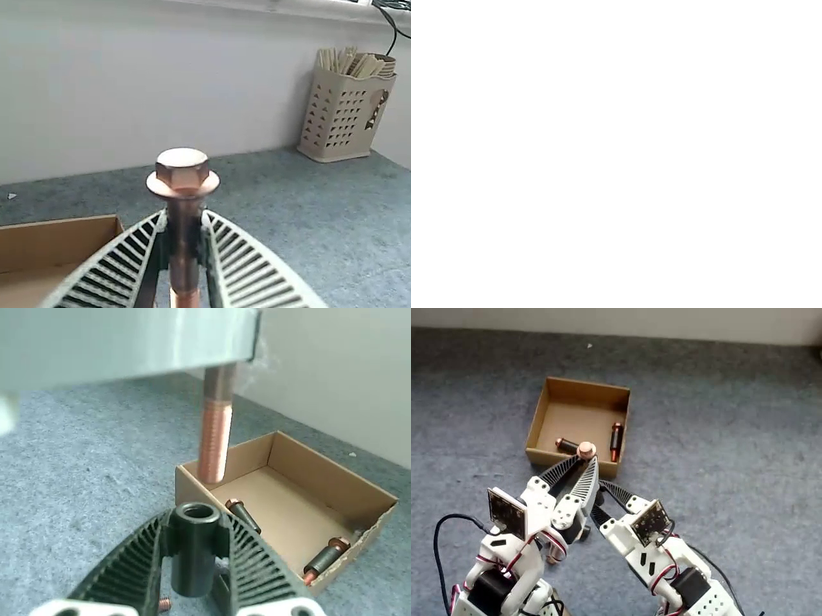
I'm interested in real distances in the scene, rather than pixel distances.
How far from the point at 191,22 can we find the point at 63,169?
0.868 feet

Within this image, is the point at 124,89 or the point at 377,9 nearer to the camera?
the point at 124,89

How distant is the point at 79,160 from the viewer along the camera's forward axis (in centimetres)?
51.1

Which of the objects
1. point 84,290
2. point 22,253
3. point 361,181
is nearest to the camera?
point 84,290

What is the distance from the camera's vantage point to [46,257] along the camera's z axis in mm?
350

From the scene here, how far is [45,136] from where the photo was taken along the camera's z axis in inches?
18.64

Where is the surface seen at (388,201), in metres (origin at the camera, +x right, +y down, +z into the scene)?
(0.280, 0.073, 0.583)

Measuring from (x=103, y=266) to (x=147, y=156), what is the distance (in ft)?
1.556

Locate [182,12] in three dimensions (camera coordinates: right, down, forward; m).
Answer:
(-0.031, -0.185, 0.492)

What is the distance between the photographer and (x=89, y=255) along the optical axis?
36.9 cm

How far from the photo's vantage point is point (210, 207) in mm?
494

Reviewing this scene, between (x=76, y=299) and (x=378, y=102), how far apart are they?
0.702 metres

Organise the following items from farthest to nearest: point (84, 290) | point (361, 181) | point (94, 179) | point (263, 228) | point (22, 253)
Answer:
point (361, 181)
point (94, 179)
point (263, 228)
point (22, 253)
point (84, 290)

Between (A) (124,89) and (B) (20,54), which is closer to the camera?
(B) (20,54)

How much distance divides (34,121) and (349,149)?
54.1 centimetres

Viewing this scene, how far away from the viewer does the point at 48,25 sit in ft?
1.374

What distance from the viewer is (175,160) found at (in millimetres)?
106

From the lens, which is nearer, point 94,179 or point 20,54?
point 20,54

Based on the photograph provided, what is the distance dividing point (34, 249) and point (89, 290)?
0.292 meters

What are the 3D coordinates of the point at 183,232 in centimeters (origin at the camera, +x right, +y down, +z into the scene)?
(-0.7, 2.4, 11.2)

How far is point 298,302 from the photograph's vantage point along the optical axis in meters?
0.083

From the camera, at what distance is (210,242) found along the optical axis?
10.4 cm

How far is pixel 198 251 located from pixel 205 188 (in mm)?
22
